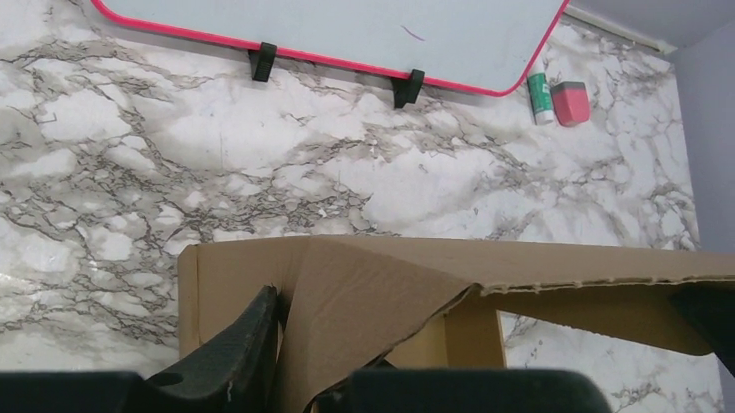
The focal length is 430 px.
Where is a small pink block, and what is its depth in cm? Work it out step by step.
Pixel: (571, 102)
Edge pixels: (565, 82), (576, 124)
Size in pixels = √((576 - 565)² + (124 - 82)²) = 43 px
True size ≈ 5.3 cm
Depth = focal length × true size / size in pixels = 430 × 5.3 / 43 = 53.0 cm
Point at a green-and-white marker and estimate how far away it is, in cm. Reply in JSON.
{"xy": [540, 96], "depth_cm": 52.0}
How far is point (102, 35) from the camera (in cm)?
33.0
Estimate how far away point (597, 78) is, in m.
0.60
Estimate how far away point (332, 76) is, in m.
0.41
